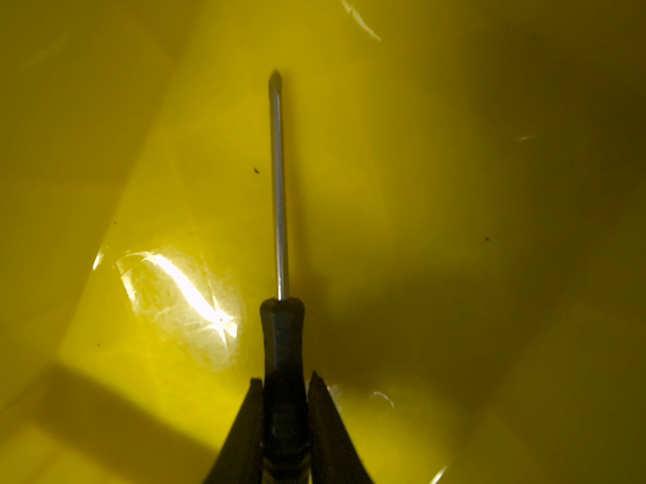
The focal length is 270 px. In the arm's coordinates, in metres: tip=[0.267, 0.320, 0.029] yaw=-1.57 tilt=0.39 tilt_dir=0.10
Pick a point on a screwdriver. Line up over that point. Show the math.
Screwdriver: pixel (279, 191)
Where the gripper would land: (293, 398)
Offset right in the image ≈ -0.006 m
Offset up in the image ≈ 0.066 m
Image right, in the arm's axes = (cos(yaw), sin(yaw)) = (cos(-1.57), sin(-1.57)) = (0.001, -1.000)
Image up, in the arm's axes = (-sin(yaw), cos(yaw)) = (1.000, 0.001)
Move = offset right · image right + offset up · image up = -0.006 · (0.001, -1.000) + 0.066 · (1.000, 0.001) = (0.066, 0.006) m
Goal = tip + move = (0.267, 0.320) + (0.066, 0.006) = (0.333, 0.326) m
Distance to move = √(0.066² + 0.006²) = 0.066 m
Lined up before the move (within 0.02 m)? 0.066 ≥ 0.02, so no
